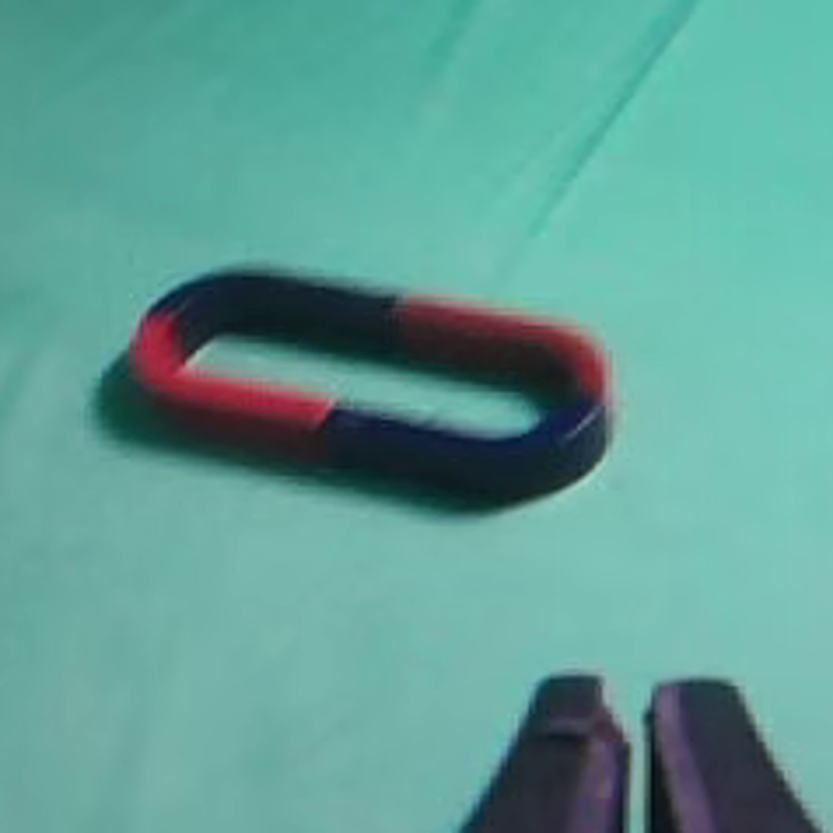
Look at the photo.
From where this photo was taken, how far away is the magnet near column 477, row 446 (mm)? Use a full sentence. From where the picture was taken, the magnet near column 477, row 446 is about 506 mm away.
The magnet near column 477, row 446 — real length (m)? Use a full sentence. Tip to tip, the magnet near column 477, row 446 measures about 0.161 m.
